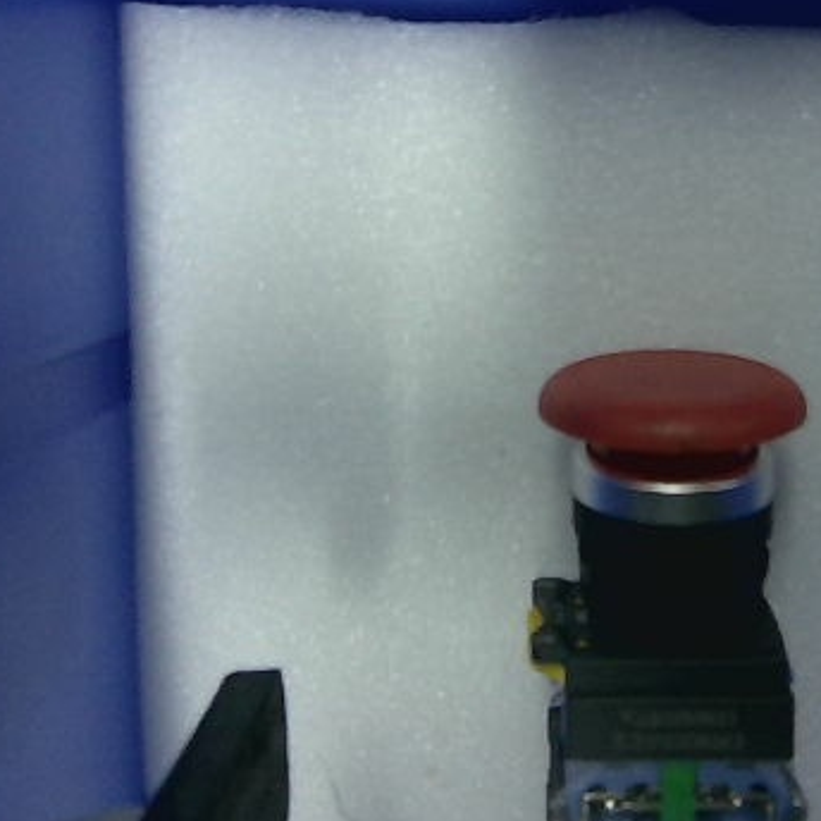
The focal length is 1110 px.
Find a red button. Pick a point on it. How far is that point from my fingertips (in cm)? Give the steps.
Where the fingertips would meet: pixel (633, 692), depth ~ 16.0 cm
Red button: pixel (667, 404), depth ~ 14.7 cm
Forward = object depth - fingertip depth = 14.7 - 16.0 = -1.3 cm
Right of the fingertips ~ 0.3 cm
Down from the fingertips ~ -4.3 cm
Straight-line distance = sqrt(forward**2 + right**2 + down**2) = sqrt((-1.3)**2 + 0.3**2 + (-4.3)**2) = 4.5 cm
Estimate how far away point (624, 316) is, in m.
0.180
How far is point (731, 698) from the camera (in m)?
0.154
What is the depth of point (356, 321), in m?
0.180
